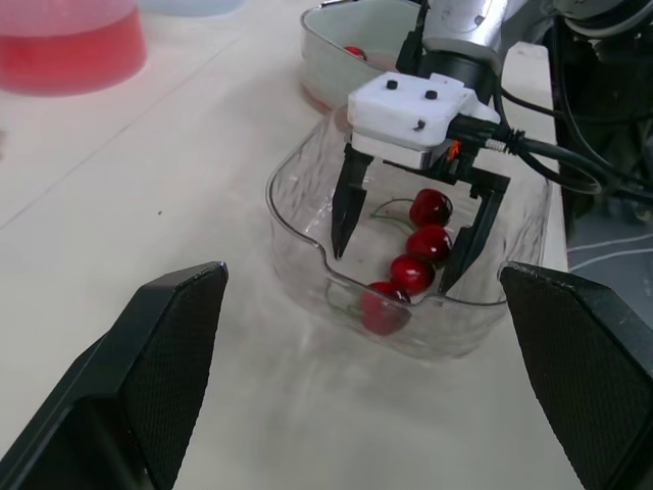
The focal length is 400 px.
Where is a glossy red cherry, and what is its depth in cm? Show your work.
Pixel: (432, 208)
Edge pixels: (414, 202), (448, 219)
Size in the image = √((448 - 414)² + (219 - 202)²) = 38 px
Actual size ≈ 2.8 cm
Depth = focal length · actual size / size in the image = 400 · 2.8 / 38 = 29.5 cm
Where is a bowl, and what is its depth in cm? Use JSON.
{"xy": [328, 291], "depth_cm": 23.7}
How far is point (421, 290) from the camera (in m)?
0.26
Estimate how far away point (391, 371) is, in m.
0.23
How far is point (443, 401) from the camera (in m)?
0.23
